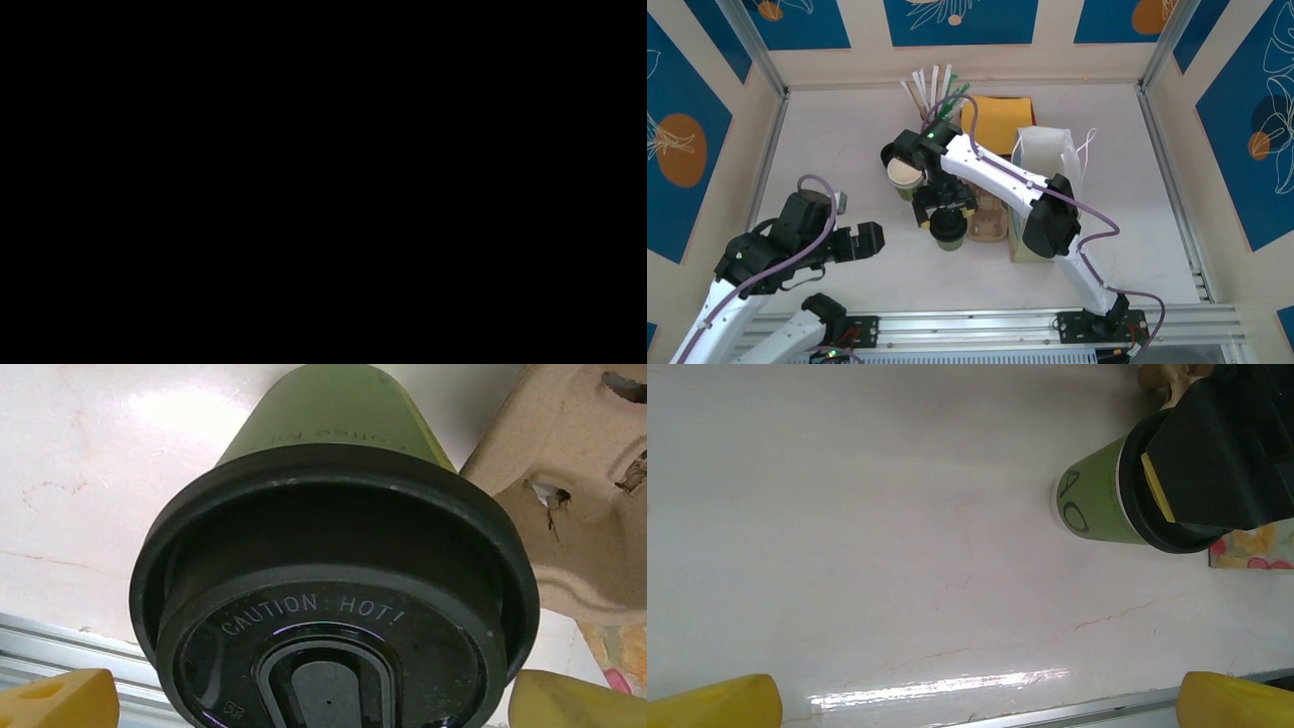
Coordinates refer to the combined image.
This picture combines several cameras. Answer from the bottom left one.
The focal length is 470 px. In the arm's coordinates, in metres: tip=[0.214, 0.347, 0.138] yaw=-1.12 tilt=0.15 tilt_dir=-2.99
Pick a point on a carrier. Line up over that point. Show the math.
Carrier: at (588, 454)
Where the gripper would land: (314, 692)
Error right in the image ≈ 0.103 m
Error up in the image ≈ 0.000 m
Image right, in the arm's axes = (cos(yaw), sin(yaw)) = (cos(-1.12), sin(-1.12)) = (0.436, -0.900)
Image up, in the arm's axes = (-sin(yaw), cos(yaw)) = (0.900, 0.436)
Move = error right · image right + error up · image up = 0.103 · (0.436, -0.900) + 0.000 · (0.900, 0.436) = (0.045, -0.093) m
Goal = tip + move = (0.214, 0.347) + (0.045, -0.093) = (0.259, 0.254) m
Length of the move = √(0.045² + (-0.093)²) = 0.103 m
Lined up already (within 0.02 m)? 0.103 ≥ 0.02, so no
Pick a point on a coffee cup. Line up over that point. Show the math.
Coffee cup: at (332, 622)
Where the gripper would land: (314, 692)
Error right in the image ≈ 0.003 m
Error up in the image ≈ 0.021 m
Image right, in the arm's axes = (cos(yaw), sin(yaw)) = (cos(-1.12), sin(-1.12)) = (0.436, -0.900)
Image up, in the arm's axes = (-sin(yaw), cos(yaw)) = (0.900, 0.436)
Move = error right · image right + error up · image up = 0.003 · (0.436, -0.900) + 0.021 · (0.900, 0.436) = (0.020, 0.006) m
Goal = tip + move = (0.214, 0.347) + (0.020, 0.006) = (0.234, 0.353) m
Length of the move = √(0.020² + 0.006²) = 0.021 m
Lined up already (within 0.02 m)? 0.021 ≥ 0.02, so no
